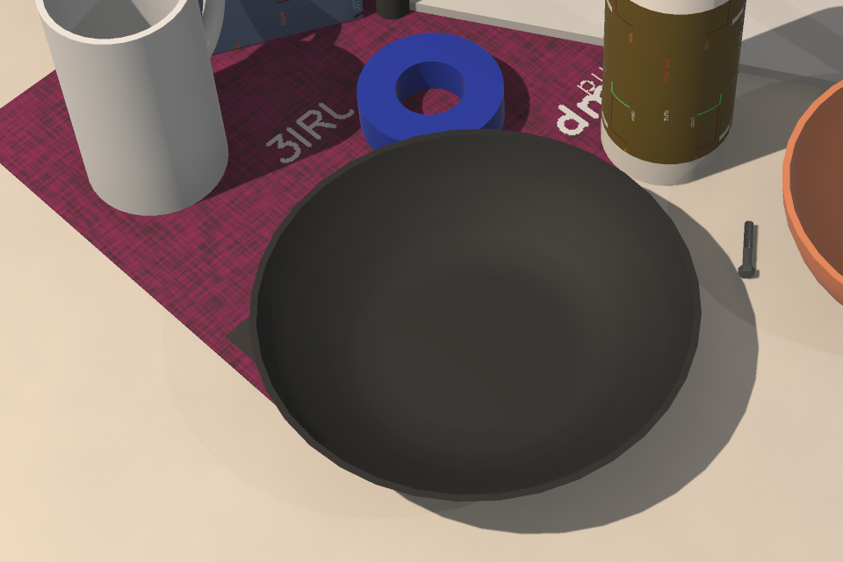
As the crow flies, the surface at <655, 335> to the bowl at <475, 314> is 0.08 m.
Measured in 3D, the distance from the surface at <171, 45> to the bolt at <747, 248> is 0.26 m.
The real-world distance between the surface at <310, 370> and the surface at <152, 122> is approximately 0.13 m.
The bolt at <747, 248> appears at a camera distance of 0.87 m.
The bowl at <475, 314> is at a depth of 0.86 m.
